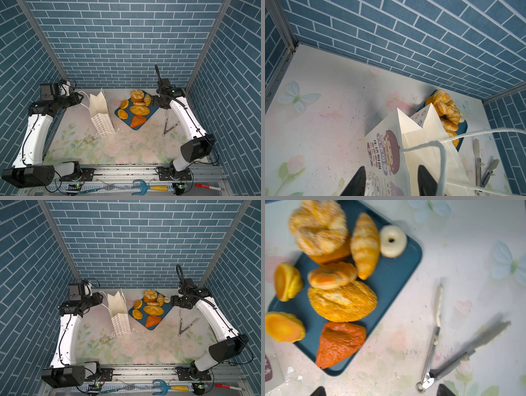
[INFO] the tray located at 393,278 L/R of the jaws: right
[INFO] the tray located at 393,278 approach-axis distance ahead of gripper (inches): 10.9
